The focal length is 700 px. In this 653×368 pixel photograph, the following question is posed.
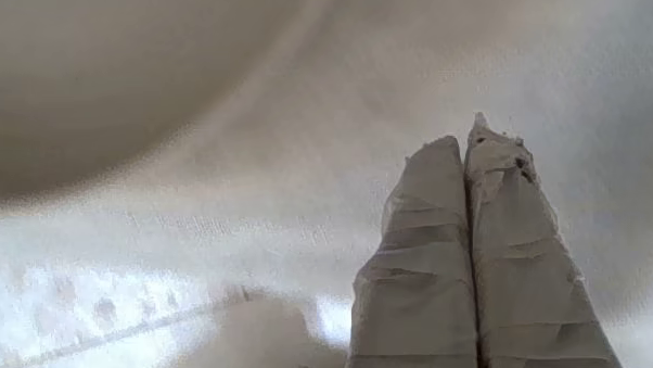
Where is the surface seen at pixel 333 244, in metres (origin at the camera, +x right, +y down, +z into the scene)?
(0.002, 0.014, 0.163)

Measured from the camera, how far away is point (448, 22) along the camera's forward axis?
141mm

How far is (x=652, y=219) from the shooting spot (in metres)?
0.14

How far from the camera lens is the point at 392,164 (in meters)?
0.15

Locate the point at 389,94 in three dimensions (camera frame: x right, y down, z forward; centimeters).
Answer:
(1.4, -1.9, 14.9)

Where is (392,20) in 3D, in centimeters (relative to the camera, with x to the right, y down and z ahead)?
(1.4, -3.4, 14.6)

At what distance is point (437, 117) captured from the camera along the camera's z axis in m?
0.15

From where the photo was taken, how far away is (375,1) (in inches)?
5.77

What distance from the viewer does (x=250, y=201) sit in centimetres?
16.8

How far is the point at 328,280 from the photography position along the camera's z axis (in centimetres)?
16.8

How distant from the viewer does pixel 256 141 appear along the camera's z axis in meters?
0.17

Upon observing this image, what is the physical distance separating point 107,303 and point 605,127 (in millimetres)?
695

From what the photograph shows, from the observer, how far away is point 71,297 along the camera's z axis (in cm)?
77.4
